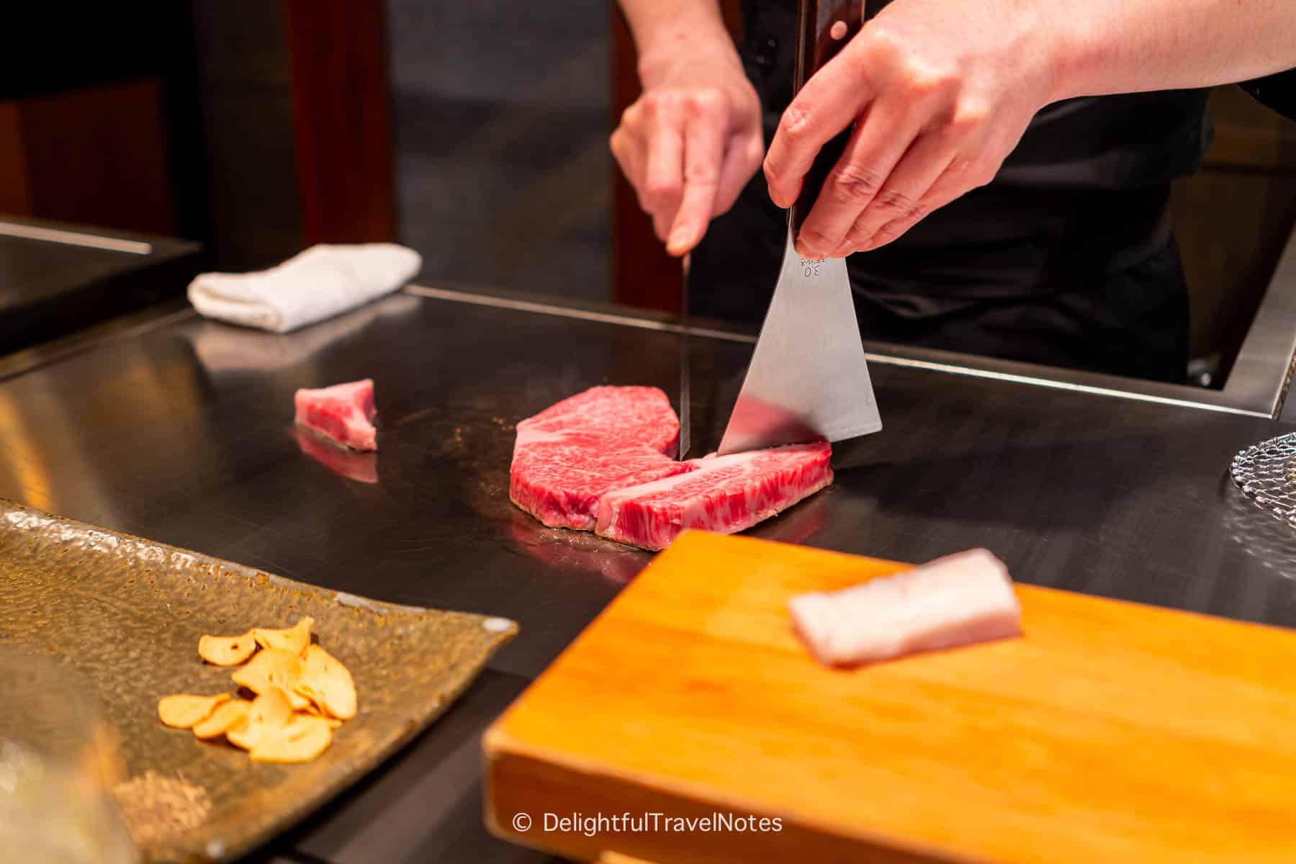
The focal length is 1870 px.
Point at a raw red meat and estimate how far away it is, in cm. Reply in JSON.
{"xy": [641, 476], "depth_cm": 101.7}
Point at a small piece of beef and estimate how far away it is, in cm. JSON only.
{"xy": [714, 494], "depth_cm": 97.8}
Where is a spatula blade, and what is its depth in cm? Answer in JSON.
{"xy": [806, 363], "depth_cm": 104.6}
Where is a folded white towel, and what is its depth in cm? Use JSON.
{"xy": [306, 285], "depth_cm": 129.2}
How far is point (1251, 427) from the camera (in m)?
1.097
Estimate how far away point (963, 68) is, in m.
0.926
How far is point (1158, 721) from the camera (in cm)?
73.9
